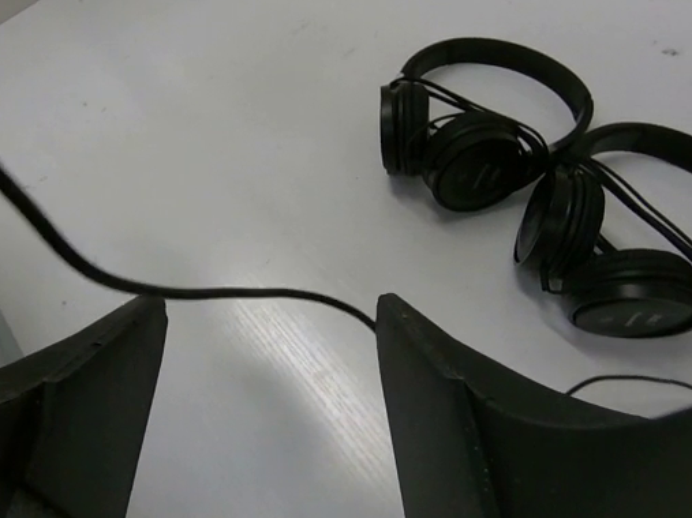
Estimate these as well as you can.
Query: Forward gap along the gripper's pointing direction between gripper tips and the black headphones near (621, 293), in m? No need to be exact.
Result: about 0.08 m
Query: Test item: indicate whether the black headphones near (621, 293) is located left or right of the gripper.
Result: right
